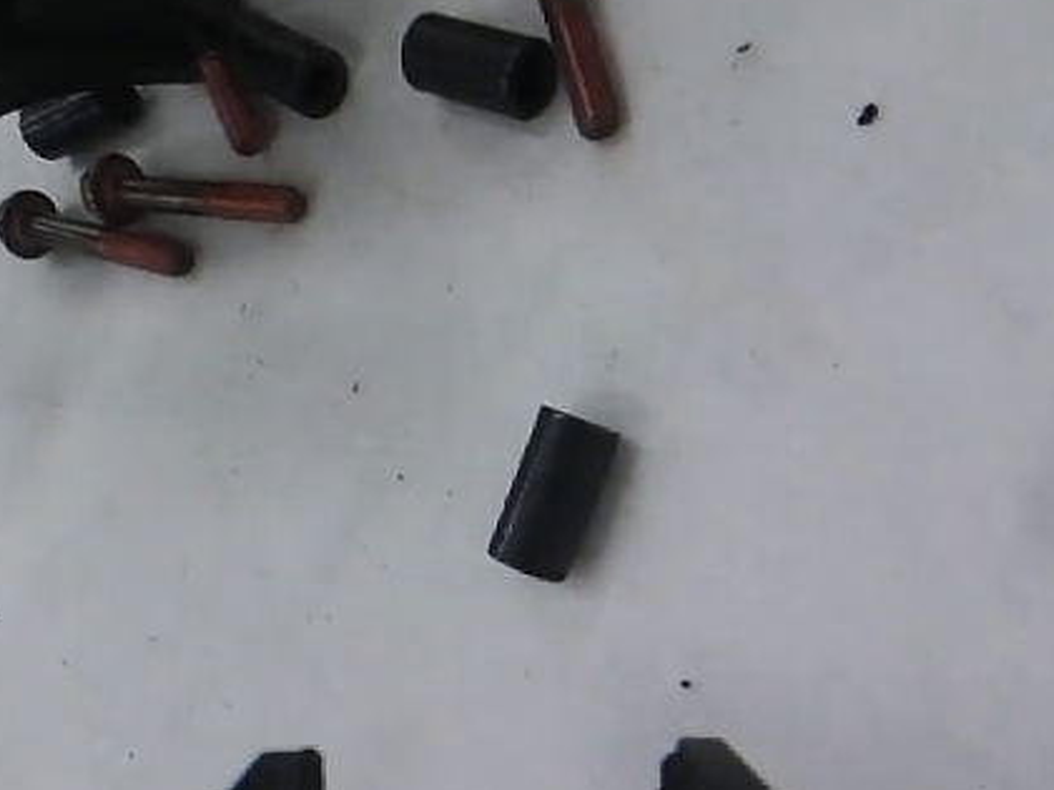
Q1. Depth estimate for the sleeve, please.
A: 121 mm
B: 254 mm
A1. B

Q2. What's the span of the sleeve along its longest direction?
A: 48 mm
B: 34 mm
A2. B

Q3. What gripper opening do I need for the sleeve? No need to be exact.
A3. 19 mm

